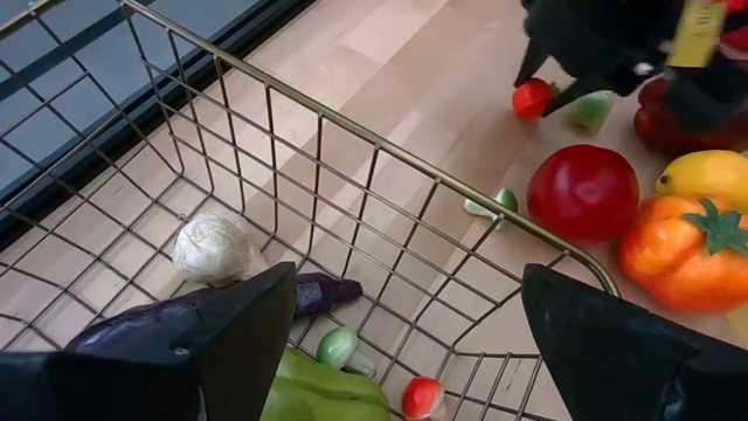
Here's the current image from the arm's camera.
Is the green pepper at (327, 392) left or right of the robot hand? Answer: left
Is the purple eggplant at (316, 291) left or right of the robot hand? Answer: left
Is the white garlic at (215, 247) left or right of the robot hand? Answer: left
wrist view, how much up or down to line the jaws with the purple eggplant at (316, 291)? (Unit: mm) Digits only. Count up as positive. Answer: -66
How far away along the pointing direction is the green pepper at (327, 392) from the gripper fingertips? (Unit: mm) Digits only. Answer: 50
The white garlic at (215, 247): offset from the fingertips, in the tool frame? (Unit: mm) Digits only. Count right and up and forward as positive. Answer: (-104, -37, 101)
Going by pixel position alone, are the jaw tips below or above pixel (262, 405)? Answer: above
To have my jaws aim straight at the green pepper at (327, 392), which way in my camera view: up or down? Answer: down
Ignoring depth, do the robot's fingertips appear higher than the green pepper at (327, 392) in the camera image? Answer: yes
